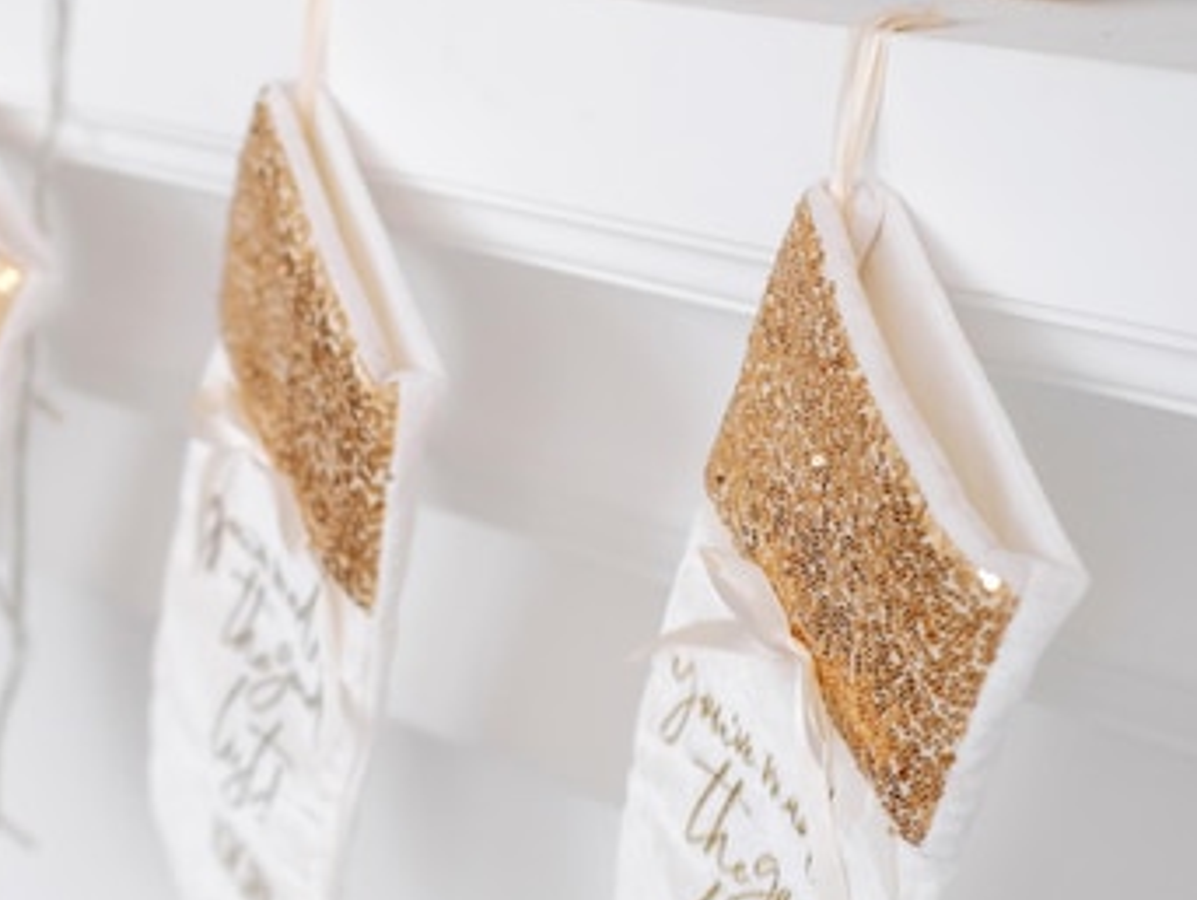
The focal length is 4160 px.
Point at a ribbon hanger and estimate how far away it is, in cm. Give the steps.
Pixel: (866, 92)
Edges: (831, 194), (897, 8)
Size in pixels = sqrt((897 - 831)^2 + (194 - 8)^2) = 197 px
Real size ≈ 6.1 cm
Distance = focal length * real size / size in pixels = 4160 * 6.1 / 197 = 128.8 cm
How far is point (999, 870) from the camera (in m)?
1.531
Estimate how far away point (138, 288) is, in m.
1.879
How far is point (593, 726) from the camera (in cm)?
170.6
